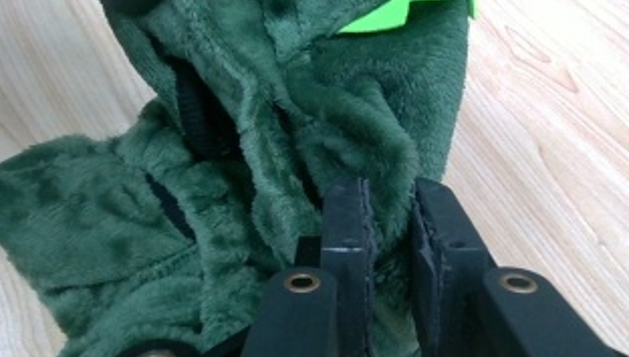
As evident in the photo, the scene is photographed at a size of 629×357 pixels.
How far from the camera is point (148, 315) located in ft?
0.483

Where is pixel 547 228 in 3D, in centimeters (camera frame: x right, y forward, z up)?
(11.3, 20.4, -2.5)

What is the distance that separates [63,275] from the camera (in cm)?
16.3

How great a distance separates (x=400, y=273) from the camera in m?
0.092

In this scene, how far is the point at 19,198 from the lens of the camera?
0.571 feet

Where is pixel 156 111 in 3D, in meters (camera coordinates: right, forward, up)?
(-0.066, 0.191, 0.028)

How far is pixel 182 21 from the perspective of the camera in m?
0.142

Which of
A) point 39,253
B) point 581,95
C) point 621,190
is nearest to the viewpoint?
point 39,253

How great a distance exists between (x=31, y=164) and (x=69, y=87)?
0.061 m

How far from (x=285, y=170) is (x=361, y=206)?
0.033 metres

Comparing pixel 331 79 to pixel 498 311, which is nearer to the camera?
pixel 498 311

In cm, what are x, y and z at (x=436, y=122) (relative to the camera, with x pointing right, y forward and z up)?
(3.1, 11.0, 1.4)

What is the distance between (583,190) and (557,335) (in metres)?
0.194

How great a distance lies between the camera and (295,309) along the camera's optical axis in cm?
6.2

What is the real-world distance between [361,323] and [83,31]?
0.251m

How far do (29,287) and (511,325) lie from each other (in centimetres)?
19.3

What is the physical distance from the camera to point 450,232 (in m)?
0.078

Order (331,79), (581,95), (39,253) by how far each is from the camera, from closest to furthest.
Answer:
(331,79) < (39,253) < (581,95)

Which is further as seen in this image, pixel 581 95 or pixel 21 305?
pixel 581 95

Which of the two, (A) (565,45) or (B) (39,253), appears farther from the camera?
(A) (565,45)

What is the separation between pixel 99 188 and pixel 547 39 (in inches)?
10.43

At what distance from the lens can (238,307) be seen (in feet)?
0.477

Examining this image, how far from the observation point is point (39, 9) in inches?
10.33
